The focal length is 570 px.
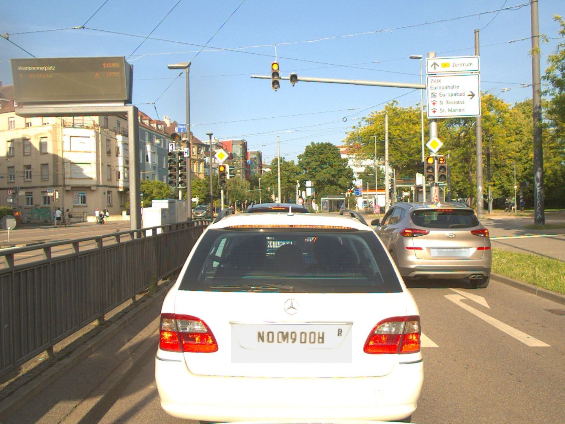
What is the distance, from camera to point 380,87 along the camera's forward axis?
19209mm

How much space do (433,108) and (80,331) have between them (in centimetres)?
1559

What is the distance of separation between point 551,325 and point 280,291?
18.5ft

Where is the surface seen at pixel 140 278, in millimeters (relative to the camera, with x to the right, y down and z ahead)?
(-2012, 903, 8098)

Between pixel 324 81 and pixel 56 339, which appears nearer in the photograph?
pixel 56 339

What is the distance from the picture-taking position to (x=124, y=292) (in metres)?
7.28

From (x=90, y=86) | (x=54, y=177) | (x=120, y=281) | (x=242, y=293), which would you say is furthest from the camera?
(x=54, y=177)

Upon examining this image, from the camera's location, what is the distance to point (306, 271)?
348cm

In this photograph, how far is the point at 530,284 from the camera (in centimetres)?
1076

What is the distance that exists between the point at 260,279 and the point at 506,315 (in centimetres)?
604

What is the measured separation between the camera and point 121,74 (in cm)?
840

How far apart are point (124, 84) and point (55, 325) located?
4.32 m

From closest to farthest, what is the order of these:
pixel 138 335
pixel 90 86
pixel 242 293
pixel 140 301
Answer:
1. pixel 242 293
2. pixel 138 335
3. pixel 140 301
4. pixel 90 86

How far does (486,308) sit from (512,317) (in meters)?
0.80

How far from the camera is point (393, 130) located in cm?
6765

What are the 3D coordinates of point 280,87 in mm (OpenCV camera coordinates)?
(-56, -3962, 18966)

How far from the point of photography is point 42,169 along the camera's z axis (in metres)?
75.1

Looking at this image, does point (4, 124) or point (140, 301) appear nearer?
point (140, 301)

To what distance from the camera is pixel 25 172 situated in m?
76.6

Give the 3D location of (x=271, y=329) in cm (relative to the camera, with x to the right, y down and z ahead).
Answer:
(-7, 67, 340)

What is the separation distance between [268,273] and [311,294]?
560 millimetres

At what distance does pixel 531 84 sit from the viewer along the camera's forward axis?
29405mm
